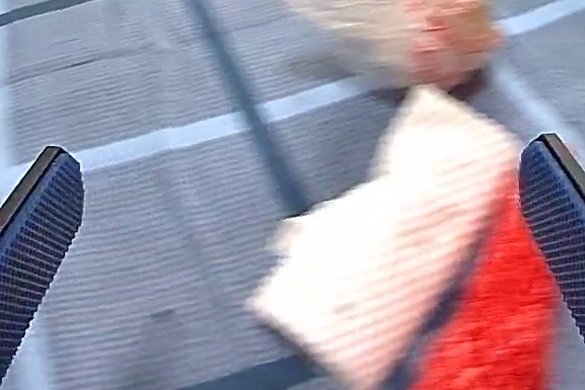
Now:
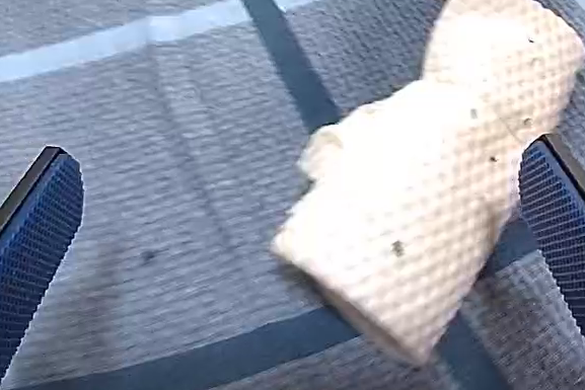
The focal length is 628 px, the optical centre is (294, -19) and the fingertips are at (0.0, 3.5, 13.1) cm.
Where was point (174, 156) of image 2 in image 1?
[181, 239]
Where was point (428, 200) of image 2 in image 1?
[371, 272]
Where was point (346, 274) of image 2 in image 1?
[306, 325]
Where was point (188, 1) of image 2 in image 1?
[193, 115]
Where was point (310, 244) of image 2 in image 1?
[278, 304]
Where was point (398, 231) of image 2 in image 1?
[350, 294]
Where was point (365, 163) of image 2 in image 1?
[322, 245]
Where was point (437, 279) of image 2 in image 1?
[376, 331]
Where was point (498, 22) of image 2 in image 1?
[437, 134]
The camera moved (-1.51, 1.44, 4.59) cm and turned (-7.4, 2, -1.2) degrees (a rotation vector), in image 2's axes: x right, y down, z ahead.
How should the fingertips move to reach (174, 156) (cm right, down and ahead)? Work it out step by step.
Same point in image 1: (181, 239)
Lens distortion: too large to triangulate
Estimated depth ~ 16.2 cm
Right of the camera ~ -3.2 cm
Down from the camera ~ 4.7 cm
Offset = (right, down, depth) - fingertips = (-3.2, 4.7, 16.2) - (0.0, 3.5, 13.1) = (-3.2, 1.2, 3.1) cm
Between the fingers? no
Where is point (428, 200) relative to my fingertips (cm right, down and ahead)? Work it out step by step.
Same point in image 1: (371, 272)
Lens distortion: significant, but it mostly cancels in the depth
Corrected for the turn = (371, 272) rotated by (7.4, -2, 1.2) degrees = (341, 179)
Shift in x = 341 - 428 = -87 px
Pixels from centre = 341 - 294 = 47 px
Depth = (focal length * move right - pixels from centre * move ahead) / shift = (628 * (-1.51) - 47 * 4.59) / (-87) = (-948.28 - 215.73) / (-87) = -1164.01 / (-87) = 13.4 cm
Right of the camera ~ 3.0 cm
Down from the camera ~ 4.9 cm
Offset = (right, down, depth) - fingertips = (3.0, 4.9, 13.4) - (0.0, 3.5, 13.1) = (3.0, 1.4, 0.3) cm
Between the fingers? maybe
